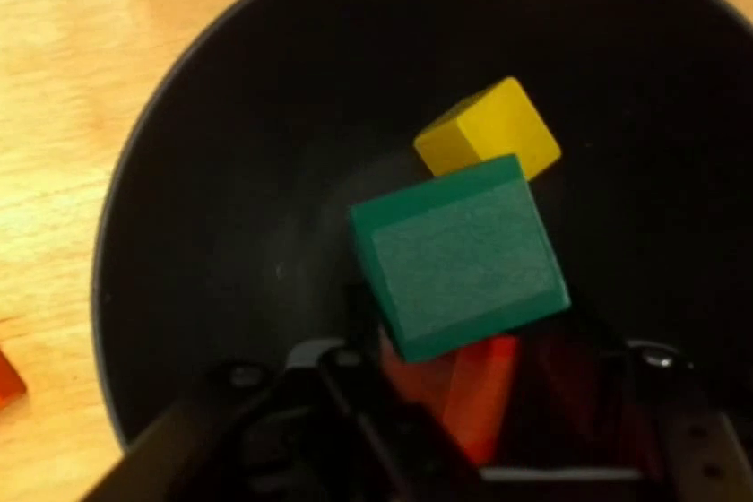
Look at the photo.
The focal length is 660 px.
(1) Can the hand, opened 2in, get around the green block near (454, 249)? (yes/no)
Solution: yes
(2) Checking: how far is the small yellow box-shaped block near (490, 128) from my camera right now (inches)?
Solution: 6.8in
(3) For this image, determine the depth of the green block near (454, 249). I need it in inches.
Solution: 5.7in
